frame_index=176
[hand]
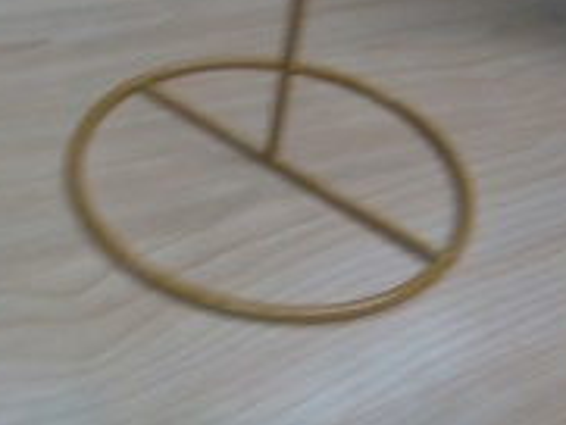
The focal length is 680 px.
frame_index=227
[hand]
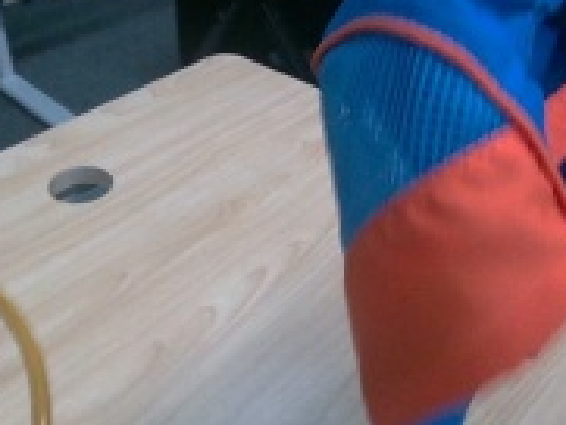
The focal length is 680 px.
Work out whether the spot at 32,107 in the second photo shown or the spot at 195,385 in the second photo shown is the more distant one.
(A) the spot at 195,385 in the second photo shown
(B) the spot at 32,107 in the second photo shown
B
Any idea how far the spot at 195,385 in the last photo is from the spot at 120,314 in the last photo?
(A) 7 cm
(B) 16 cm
A
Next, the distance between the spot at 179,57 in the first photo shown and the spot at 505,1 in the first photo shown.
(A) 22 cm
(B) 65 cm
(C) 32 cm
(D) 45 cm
A
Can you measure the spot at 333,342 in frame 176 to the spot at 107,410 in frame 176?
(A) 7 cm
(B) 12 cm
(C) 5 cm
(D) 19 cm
A
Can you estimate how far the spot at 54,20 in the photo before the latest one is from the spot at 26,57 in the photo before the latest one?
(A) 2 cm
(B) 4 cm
B
